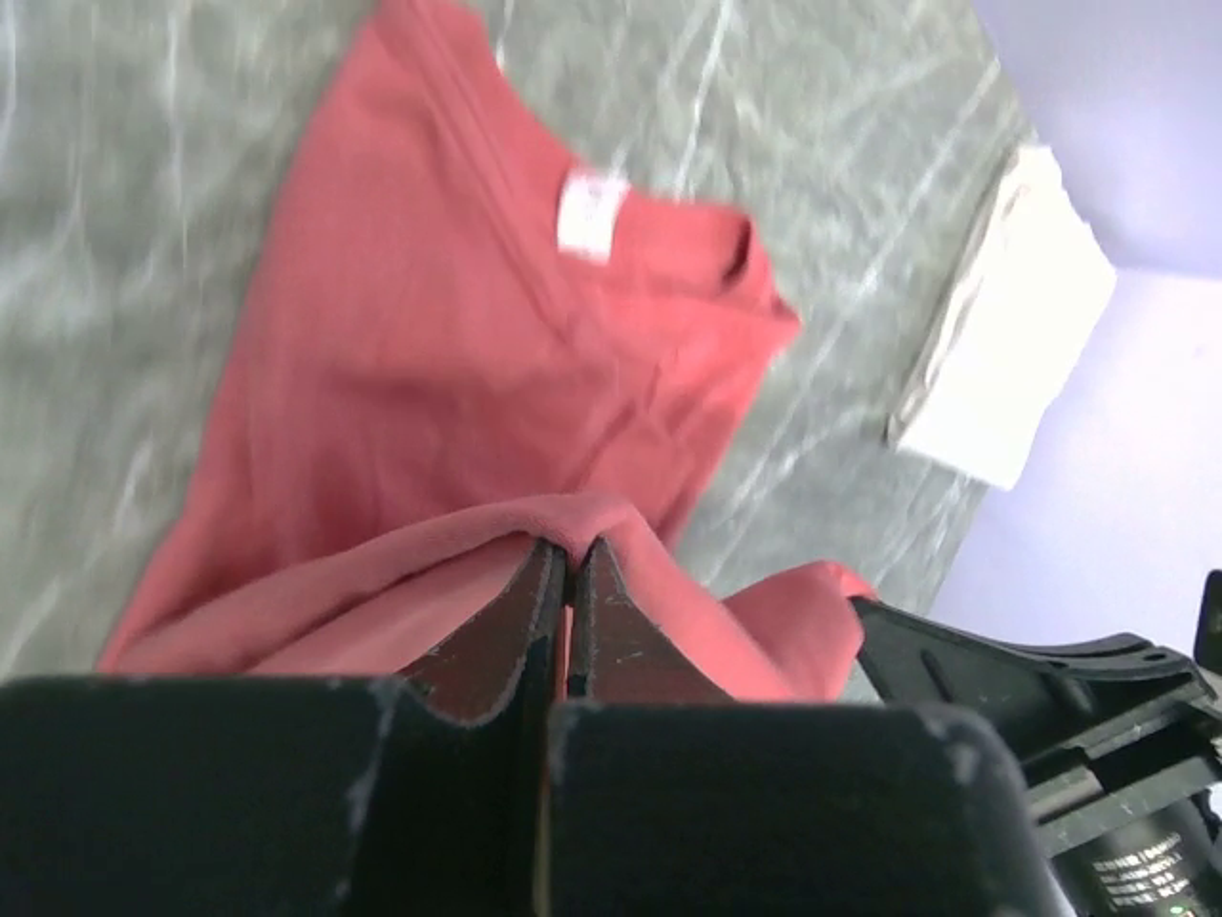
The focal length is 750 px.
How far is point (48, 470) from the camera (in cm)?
20.2
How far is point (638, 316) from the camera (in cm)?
32.0
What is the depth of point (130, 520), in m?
0.221
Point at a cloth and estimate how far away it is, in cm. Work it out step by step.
Location: (1033, 285)
Endpoints: (952, 467), (1068, 199)
Apparent size = √((1068 − 952)² + (467 − 199)²) = 292 px
Actual size ≈ 20.9 cm
Depth = focal length × actual size / apparent size = 750 × 20.9 / 292 = 53.7 cm
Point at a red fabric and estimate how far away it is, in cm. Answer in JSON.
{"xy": [434, 371], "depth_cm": 26.2}
